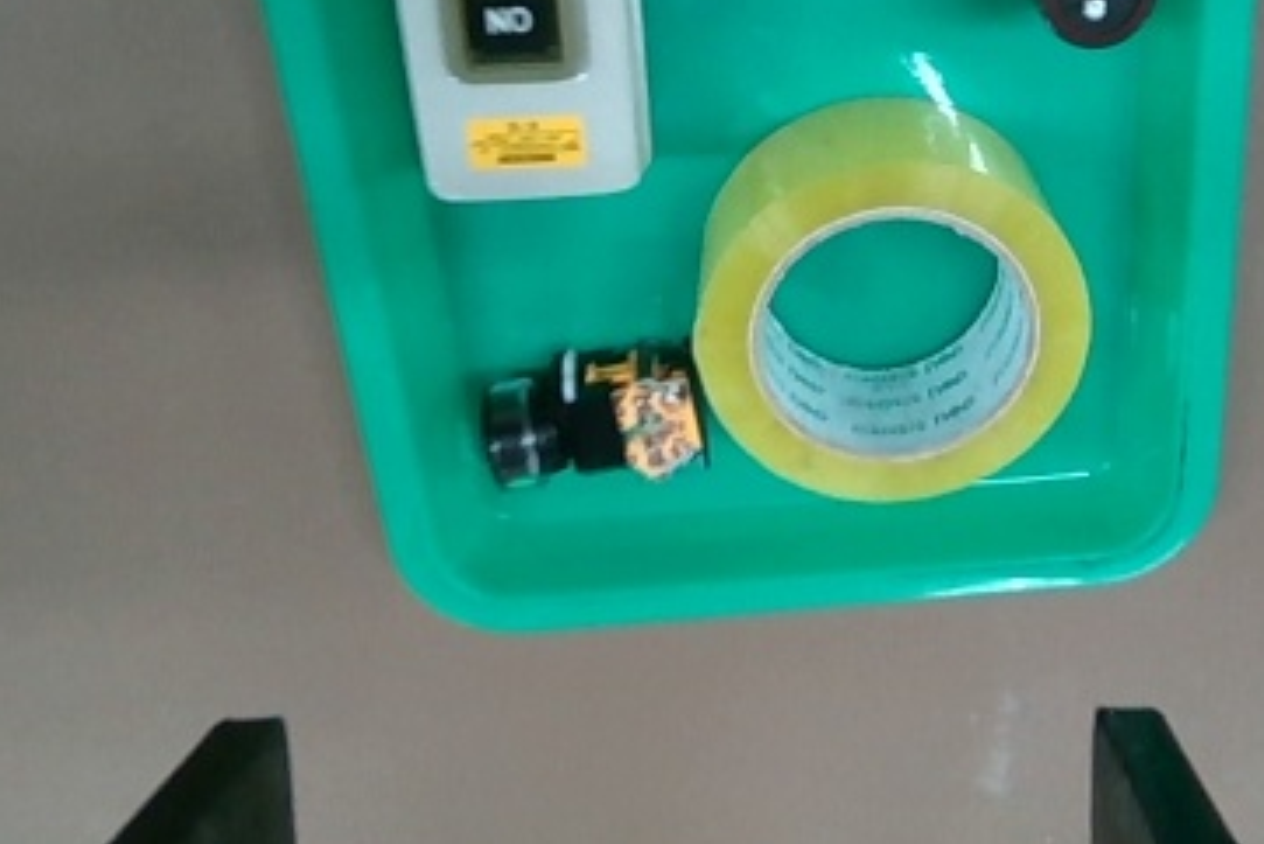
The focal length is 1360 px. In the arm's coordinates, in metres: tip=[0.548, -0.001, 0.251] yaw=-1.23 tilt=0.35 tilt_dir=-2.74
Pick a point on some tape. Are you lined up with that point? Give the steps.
Tape: at (824, 187)
Going straight down, the gripper lands at: (724, 66)
Gap right in the picture ≈ 0.027 m
Gap up in the picture ≈ -0.019 m
Picture right, in the arm's axes = (cos(yaw), sin(yaw)) = (cos(-1.23), sin(-1.23)) = (0.334, -0.942)
Picture up, in the arm's axes = (-sin(yaw), cos(yaw)) = (0.942, 0.334)
Move = gap right × picture right + gap up × picture up = 0.027 × (0.334, -0.942) + (-0.019) × (0.942, 0.334) = (-0.009, -0.032) m
New position = tip + move = (0.548, -0.001) + (-0.009, -0.032) = (0.539, -0.033) m
Length of the move = √((-0.009)² + (-0.032)²) = 0.033 m
Lined up (within 0.02 m)? 0.033 ≥ 0.02, so no
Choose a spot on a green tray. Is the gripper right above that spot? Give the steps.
Green tray: at (369, 288)
Going straight down, the gripper lands at: (724, 66)
Gap right in the picture ≈ -0.103 m
Gap up in the picture ≈ -0.053 m
Picture right, in the arm's axes = (cos(yaw), sin(yaw)) = (cos(-1.23), sin(-1.23)) = (0.334, -0.942)
Picture up, in the arm's axes = (-sin(yaw), cos(yaw)) = (0.942, 0.334)
Move = gap right × picture right + gap up × picture up = -0.103 × (0.334, -0.942) + (-0.053) × (0.942, 0.334) = (-0.084, 0.079) m
New position = tip + move = (0.548, -0.001) + (-0.084, 0.079) = (0.464, 0.078) m
Length of the move = √((-0.084)² + 0.079²) = 0.115 m
Lined up (within 0.02 m)? 0.115 ≥ 0.02, so no
